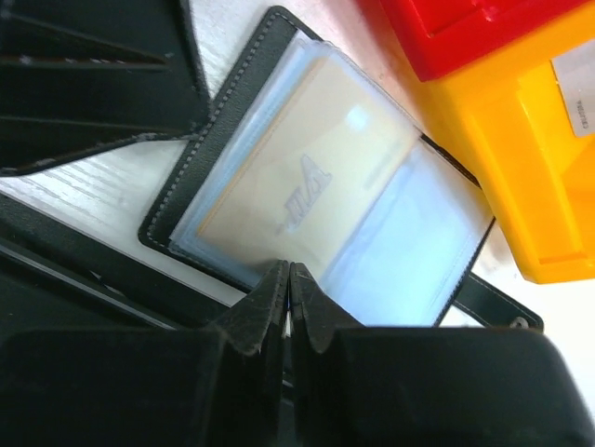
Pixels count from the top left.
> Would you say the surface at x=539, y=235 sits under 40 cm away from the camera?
yes
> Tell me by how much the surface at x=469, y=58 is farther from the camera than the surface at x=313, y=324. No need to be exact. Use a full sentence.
From the camera, the surface at x=469, y=58 is more distant than the surface at x=313, y=324 by 5 cm.
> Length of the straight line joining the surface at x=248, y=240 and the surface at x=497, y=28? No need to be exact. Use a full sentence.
The distance of the surface at x=248, y=240 from the surface at x=497, y=28 is about 12 cm.
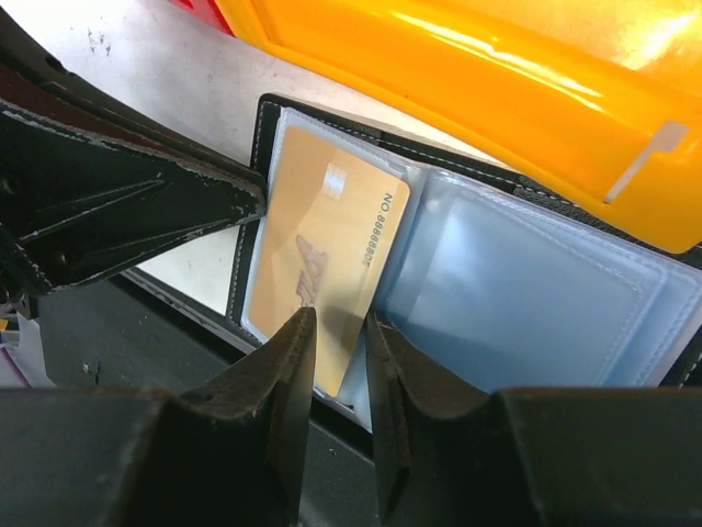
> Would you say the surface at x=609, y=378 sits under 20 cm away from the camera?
yes
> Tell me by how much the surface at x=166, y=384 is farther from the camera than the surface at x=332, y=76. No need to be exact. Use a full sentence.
From the camera, the surface at x=166, y=384 is more distant than the surface at x=332, y=76 by 15 cm.
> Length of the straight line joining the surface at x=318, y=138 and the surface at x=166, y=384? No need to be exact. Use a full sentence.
The distance of the surface at x=318, y=138 from the surface at x=166, y=384 is about 19 cm.
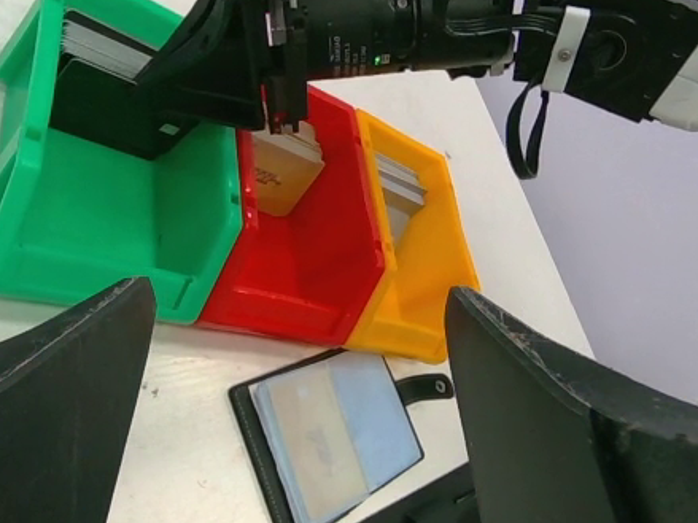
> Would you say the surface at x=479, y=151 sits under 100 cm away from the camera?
yes
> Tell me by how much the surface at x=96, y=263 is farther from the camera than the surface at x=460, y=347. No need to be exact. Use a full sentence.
From the camera, the surface at x=96, y=263 is more distant than the surface at x=460, y=347 by 17 cm.
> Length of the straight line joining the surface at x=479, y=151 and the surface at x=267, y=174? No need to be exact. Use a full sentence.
The distance of the surface at x=479, y=151 from the surface at x=267, y=174 is about 46 cm.
